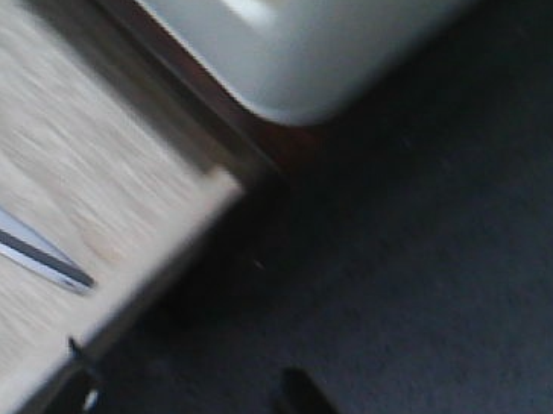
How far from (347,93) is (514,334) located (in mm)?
233

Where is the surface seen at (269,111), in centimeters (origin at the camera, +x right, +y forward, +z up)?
(-0.2, 20.7, 2.6)

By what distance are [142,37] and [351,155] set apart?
0.17 meters

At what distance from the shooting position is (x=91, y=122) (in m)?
0.25

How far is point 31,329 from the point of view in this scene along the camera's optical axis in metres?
0.23

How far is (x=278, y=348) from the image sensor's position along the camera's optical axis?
36.3cm

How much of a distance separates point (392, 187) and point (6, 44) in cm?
21.6

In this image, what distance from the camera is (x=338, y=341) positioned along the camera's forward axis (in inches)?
14.56

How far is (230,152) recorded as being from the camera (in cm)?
21.1

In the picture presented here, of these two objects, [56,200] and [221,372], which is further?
[221,372]

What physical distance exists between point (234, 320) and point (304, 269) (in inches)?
1.77

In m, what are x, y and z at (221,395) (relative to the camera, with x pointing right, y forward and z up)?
(-0.026, 0.351, -0.089)

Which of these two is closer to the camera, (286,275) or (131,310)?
(131,310)

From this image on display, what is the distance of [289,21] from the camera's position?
17.0cm

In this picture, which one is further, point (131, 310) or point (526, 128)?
point (526, 128)

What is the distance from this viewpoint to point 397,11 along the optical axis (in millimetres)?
168

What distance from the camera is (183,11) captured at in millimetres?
216

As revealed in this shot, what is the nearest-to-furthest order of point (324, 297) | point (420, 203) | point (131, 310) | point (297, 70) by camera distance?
1. point (297, 70)
2. point (131, 310)
3. point (324, 297)
4. point (420, 203)

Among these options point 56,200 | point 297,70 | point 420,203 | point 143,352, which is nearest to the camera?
point 297,70

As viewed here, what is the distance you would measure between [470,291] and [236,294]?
12.0 centimetres

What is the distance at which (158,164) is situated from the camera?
0.822ft

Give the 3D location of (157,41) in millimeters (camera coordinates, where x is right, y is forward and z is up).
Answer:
(-41, 255, 57)

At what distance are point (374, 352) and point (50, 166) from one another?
0.20 metres
